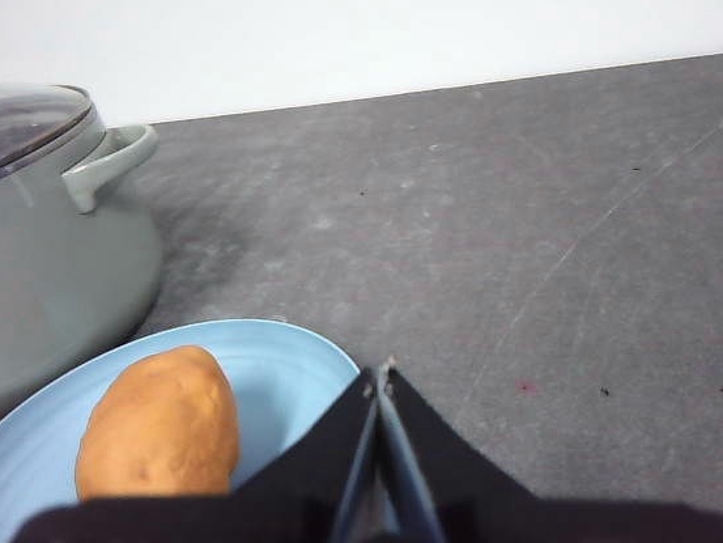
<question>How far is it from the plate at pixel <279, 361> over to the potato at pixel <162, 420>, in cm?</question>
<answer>10.1 centimeters.</answer>
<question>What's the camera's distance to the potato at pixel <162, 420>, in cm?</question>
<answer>23.7 centimeters.</answer>
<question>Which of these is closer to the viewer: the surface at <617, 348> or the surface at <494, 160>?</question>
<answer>The surface at <617, 348>.</answer>
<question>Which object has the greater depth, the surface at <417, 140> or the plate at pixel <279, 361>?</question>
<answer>The surface at <417, 140>.</answer>
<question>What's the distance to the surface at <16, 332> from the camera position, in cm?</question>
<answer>30.9 centimeters.</answer>
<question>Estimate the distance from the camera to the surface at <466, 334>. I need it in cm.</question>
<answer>33.5 centimeters.</answer>
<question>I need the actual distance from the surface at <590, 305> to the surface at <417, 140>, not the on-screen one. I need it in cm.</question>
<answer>31.9 centimeters.</answer>
